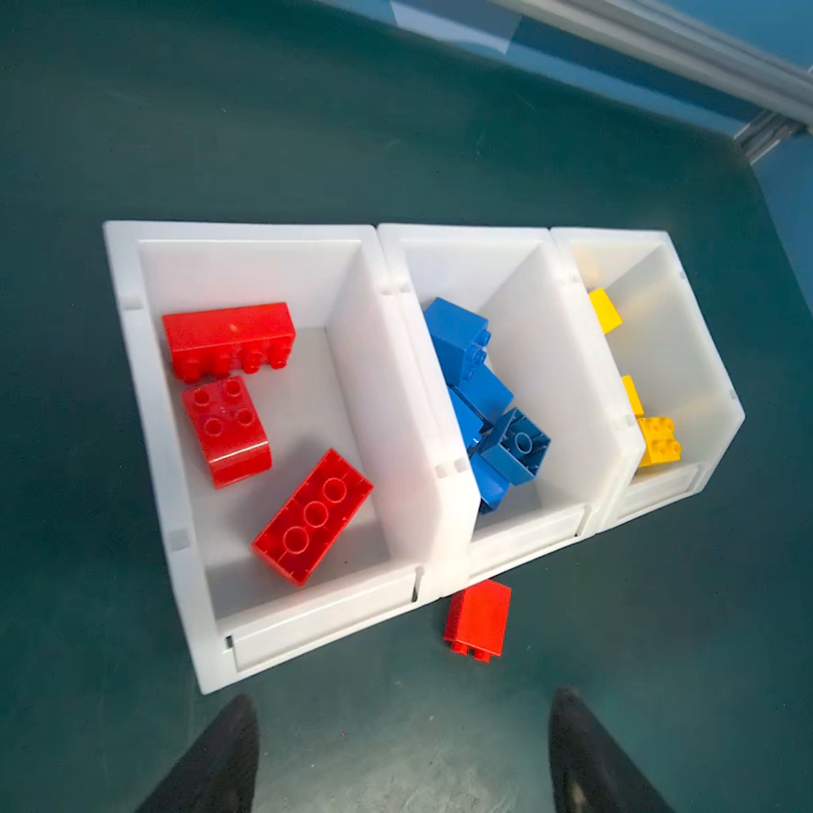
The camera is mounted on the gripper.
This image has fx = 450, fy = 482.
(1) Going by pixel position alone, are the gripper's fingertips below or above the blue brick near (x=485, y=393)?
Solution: below
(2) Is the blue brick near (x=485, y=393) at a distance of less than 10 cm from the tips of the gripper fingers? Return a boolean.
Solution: false
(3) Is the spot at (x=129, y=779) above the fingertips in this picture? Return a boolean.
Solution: false
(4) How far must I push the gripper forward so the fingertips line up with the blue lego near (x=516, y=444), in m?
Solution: 0.183 m
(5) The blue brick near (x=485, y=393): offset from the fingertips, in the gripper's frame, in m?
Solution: 0.058 m to the right, then 0.024 m down, then 0.220 m forward
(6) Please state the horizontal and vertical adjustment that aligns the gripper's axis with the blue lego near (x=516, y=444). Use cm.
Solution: 7.2 cm to the right, then 4.0 cm down
